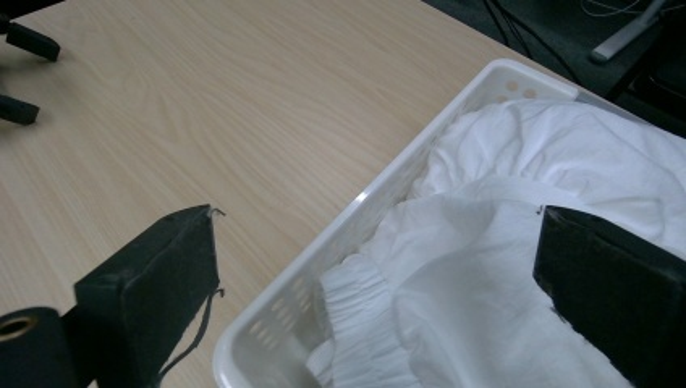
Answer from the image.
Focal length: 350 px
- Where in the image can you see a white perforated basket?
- (324, 267)
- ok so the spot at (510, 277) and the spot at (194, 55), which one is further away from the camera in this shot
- the spot at (194, 55)
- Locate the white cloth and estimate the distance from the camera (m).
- (518, 267), 0.16 meters
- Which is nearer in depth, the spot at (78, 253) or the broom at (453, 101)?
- no broom in this image
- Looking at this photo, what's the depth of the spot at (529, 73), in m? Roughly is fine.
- about 0.27 meters
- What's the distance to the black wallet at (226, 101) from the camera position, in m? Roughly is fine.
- not in this picture
